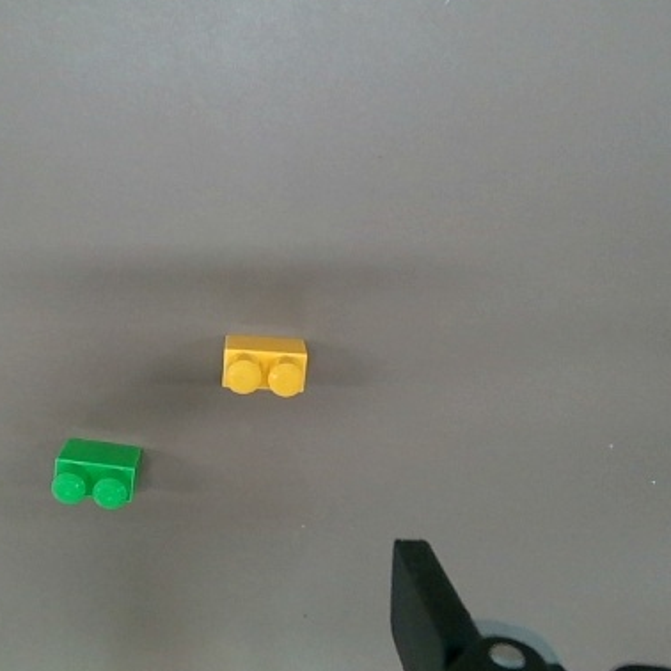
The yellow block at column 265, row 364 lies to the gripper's right.
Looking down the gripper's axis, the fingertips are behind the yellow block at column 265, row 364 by 349mm.
